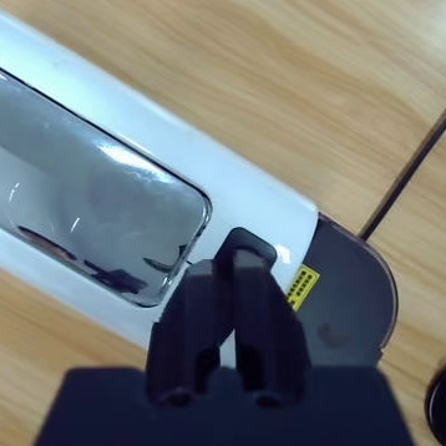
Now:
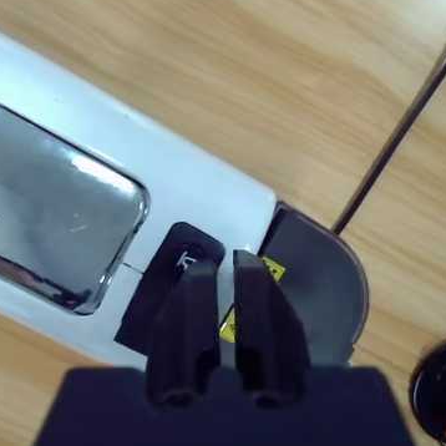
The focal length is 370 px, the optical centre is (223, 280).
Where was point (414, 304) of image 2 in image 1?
[432, 317]
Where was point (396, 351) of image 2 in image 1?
[414, 362]
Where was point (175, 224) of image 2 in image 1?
[233, 229]
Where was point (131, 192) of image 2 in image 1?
[196, 200]
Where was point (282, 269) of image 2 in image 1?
[316, 275]
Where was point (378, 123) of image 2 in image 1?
[402, 142]
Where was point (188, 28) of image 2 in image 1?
[225, 48]
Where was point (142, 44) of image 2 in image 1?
[181, 62]
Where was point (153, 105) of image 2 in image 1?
[189, 119]
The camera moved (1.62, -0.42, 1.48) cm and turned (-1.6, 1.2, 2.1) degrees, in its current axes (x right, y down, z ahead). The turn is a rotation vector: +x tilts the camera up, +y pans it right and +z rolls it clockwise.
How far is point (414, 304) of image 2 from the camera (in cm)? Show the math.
Same point in image 1: (432, 317)
Lens distortion: small
Corrected for the turn = (432, 317) rotated by (1.6, -1.2, -2.1) degrees = (422, 299)
Disparity in x = 422 - 414 = 8 px, too small to triangulate
Depth ≈ 36.0 cm
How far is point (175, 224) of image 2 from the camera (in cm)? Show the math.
Same point in image 1: (233, 229)
Lens distortion: small
Corrected for the turn = (233, 229) rotated by (1.6, -1.2, -2.1) degrees = (223, 218)
Disparity in x = 223 - 175 = 48 px
Pixels from centre = 223 - 223 = 0 px
Depth = (focal length · move right - pixels from centre · move ahead) / disparity = (370 · 1.62 - 0 · 1.48) / 48 = (599.4 - 0) / 48 = 599.4 / 48 = 12.5 cm
